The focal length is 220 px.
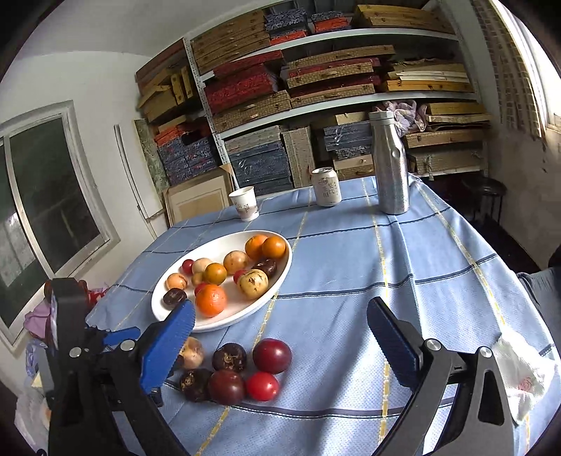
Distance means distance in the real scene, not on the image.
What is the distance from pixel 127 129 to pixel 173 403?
180.7cm

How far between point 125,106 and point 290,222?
5.875ft

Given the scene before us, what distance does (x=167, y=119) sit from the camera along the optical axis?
145.3 centimetres

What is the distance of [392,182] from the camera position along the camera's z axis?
37.5 centimetres

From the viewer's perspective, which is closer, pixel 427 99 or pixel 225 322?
pixel 225 322

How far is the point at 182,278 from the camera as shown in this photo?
355mm

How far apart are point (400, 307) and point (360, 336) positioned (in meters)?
0.061

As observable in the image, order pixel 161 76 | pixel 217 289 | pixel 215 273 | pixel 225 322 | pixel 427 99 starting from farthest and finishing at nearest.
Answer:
pixel 161 76
pixel 427 99
pixel 215 273
pixel 217 289
pixel 225 322

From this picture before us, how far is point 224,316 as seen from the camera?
0.277m

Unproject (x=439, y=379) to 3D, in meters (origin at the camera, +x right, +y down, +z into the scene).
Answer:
(0.051, 0.045, 0.044)

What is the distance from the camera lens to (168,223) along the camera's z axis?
165.6cm

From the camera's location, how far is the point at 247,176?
145.9 centimetres

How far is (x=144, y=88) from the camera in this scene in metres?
1.183

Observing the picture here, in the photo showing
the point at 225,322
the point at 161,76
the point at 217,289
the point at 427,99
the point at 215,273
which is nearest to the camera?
the point at 225,322

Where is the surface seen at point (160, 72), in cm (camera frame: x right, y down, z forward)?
(-95.2, -131.0, 110.9)

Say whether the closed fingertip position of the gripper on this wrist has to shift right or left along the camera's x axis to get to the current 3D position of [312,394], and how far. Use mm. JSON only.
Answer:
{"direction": "right", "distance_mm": 28}

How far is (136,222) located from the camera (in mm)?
1346

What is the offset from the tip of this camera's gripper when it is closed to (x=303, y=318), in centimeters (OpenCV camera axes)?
(2.5, 6.1, 12.4)

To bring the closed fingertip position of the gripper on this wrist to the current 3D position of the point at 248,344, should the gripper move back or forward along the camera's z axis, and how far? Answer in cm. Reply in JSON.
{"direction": "forward", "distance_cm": 10.9}

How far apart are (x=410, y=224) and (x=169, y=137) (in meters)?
1.801

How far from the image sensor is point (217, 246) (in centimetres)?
44.6

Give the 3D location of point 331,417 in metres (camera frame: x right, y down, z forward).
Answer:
(0.040, 0.145, 0.128)

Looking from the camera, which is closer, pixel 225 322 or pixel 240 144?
pixel 225 322

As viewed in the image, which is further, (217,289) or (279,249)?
(279,249)

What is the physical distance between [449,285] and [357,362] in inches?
6.18

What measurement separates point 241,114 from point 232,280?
4.034 feet

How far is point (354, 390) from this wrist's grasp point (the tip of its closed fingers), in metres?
0.116
